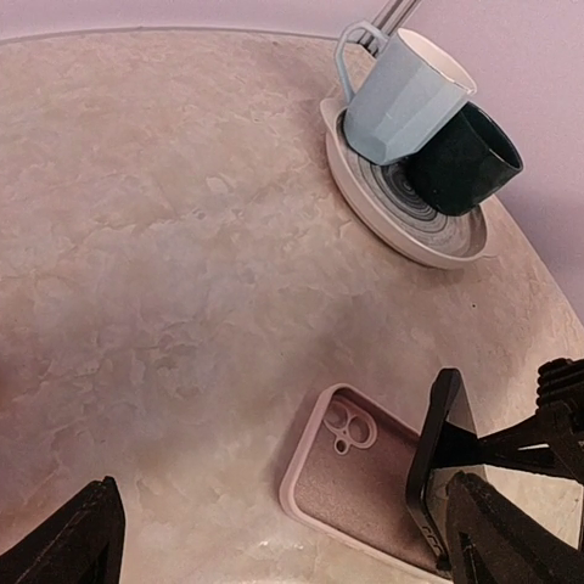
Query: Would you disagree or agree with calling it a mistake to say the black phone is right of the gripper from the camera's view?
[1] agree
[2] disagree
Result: 2
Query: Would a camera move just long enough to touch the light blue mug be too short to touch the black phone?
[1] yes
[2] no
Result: 2
